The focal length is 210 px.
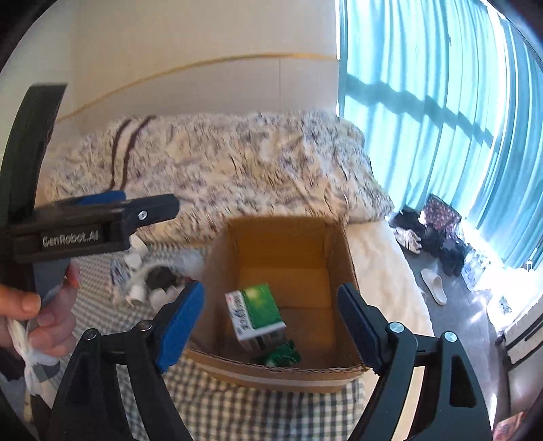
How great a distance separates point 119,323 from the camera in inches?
14.18

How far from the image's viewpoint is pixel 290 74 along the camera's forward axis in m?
0.926

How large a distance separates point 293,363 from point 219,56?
136.5cm

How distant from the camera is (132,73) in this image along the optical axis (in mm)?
884

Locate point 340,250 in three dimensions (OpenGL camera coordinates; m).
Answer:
(0.121, -0.039, -0.352)

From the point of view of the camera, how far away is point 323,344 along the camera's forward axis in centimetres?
33.2

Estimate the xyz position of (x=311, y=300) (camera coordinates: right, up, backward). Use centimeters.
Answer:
(8.3, -14.9, -40.7)

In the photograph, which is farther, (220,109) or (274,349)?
(220,109)

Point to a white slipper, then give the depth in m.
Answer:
(434,284), 1.003 m

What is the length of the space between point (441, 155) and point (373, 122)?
653mm

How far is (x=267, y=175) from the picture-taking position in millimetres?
597

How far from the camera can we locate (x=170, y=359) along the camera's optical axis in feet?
0.230

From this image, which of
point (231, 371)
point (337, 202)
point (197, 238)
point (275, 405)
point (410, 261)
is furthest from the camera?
point (410, 261)

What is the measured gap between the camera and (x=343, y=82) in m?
0.955

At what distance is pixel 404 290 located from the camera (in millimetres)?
398

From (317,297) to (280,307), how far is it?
0.078 meters

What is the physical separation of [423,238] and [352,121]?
984 millimetres

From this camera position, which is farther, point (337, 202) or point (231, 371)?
point (337, 202)
